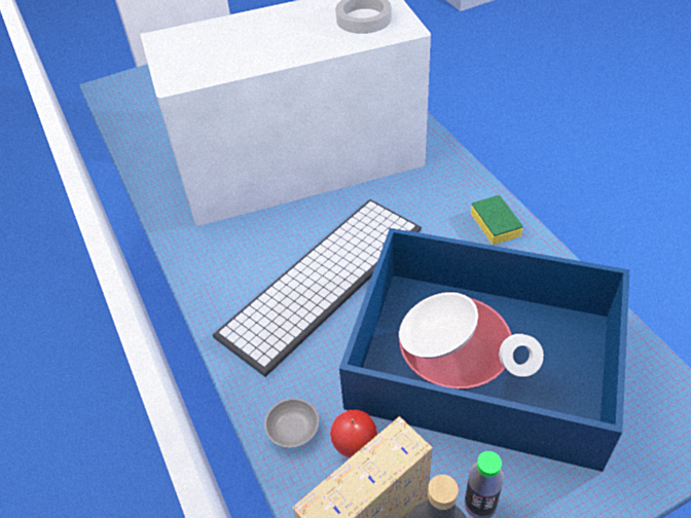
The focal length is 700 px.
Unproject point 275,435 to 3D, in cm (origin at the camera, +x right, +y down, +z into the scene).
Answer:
(-11.0, 27.4, 109.3)

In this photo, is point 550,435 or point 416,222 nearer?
point 550,435

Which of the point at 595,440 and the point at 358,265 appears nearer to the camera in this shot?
the point at 595,440

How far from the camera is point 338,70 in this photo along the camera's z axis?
1270 mm

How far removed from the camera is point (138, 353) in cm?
65.2

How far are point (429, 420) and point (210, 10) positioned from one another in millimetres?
1649

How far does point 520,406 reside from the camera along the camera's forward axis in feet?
3.21

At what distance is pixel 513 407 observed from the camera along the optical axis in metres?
0.98

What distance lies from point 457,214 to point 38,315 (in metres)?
1.40

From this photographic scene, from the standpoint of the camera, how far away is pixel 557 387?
44.43 inches

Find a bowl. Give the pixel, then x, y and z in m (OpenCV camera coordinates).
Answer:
[291, 422], at (-0.085, 0.259, 1.110)

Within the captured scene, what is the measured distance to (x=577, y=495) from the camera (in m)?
1.01

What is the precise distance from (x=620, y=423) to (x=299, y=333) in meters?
0.53

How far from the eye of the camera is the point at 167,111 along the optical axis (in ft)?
3.99

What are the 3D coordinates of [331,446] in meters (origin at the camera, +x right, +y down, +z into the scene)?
(-0.021, 0.290, 1.084)

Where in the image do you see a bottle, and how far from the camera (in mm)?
[484, 486], 923 mm

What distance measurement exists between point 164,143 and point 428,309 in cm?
78.7

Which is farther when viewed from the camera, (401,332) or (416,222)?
(416,222)

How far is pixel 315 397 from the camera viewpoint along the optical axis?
1144mm

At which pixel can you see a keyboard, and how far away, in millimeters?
(311, 289), 1276 millimeters
